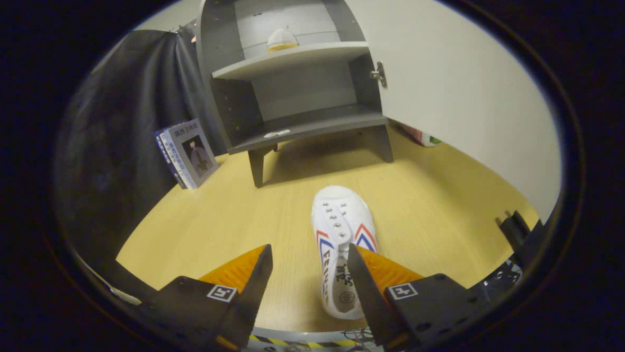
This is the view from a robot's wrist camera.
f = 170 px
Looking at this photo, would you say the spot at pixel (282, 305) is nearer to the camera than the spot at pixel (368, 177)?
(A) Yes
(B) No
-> A
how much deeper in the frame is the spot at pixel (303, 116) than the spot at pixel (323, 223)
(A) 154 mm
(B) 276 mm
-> B
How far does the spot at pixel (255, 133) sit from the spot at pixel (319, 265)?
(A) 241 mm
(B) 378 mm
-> B
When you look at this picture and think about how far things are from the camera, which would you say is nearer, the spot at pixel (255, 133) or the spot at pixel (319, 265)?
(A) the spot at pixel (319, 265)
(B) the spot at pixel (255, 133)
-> A
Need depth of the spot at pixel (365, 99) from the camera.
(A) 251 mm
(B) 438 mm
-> B
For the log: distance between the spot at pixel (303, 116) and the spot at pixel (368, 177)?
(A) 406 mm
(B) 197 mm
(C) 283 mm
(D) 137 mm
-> C
